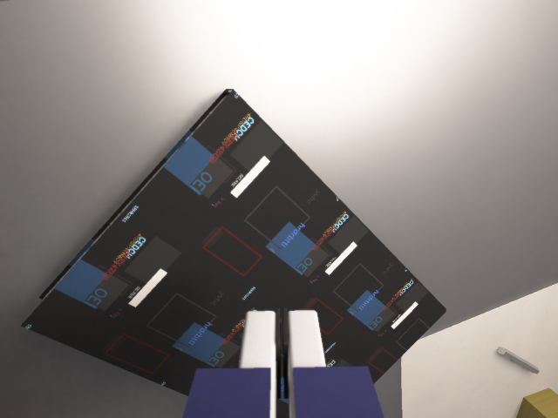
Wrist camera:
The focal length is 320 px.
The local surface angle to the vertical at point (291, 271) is 90 deg.
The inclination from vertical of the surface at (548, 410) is 0 deg.
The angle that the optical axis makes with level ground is 63 deg.
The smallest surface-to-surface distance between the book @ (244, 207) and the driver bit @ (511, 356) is 13.8 cm.
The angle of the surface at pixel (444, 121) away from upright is 90 deg.
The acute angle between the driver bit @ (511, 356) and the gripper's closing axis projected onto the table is 37 deg.
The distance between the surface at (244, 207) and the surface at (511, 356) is 33.7 cm.
